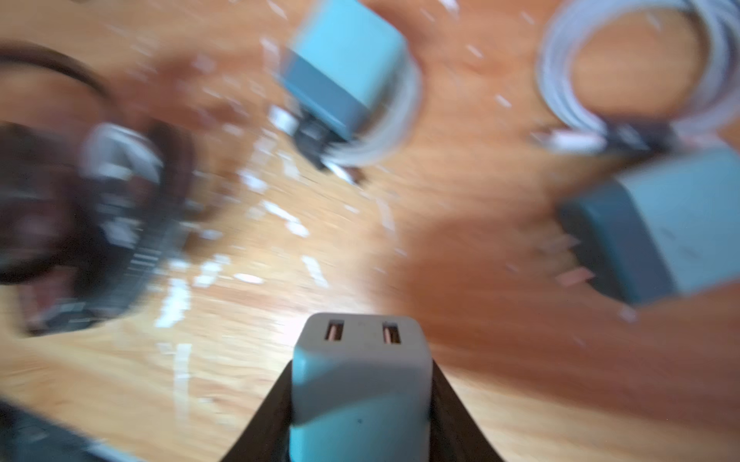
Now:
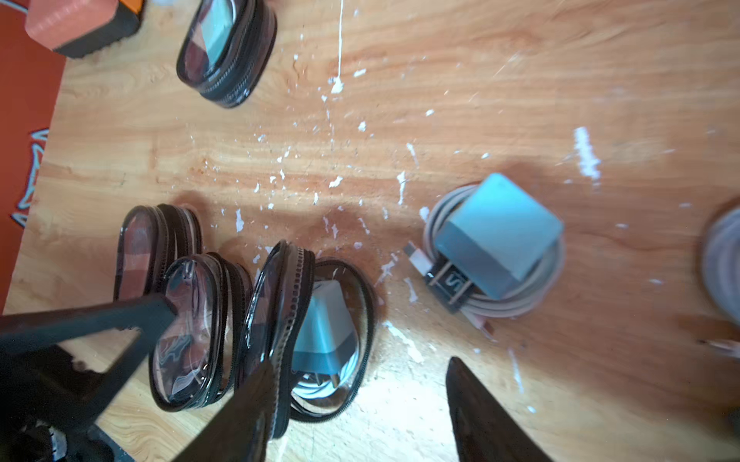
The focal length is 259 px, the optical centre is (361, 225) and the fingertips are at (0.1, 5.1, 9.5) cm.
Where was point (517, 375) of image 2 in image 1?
[387, 223]
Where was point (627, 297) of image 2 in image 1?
[479, 122]
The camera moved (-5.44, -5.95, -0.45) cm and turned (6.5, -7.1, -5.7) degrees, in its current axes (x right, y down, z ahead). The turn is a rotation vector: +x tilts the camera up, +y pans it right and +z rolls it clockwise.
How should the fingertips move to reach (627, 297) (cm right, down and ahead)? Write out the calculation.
In image 1: (479, 122)
Lens distortion: small, but non-square pixels can throw off triangulation
Estimated depth ~ 12.7 cm
Right of the camera ~ 13.1 cm
Down from the camera ~ 3.3 cm
Offset = (right, down, depth) - fingertips = (13.1, 3.3, 12.7) - (0.1, 5.1, 9.5) = (13.0, -1.8, 3.2) cm
If I closed now, would that point be between the fingertips? no
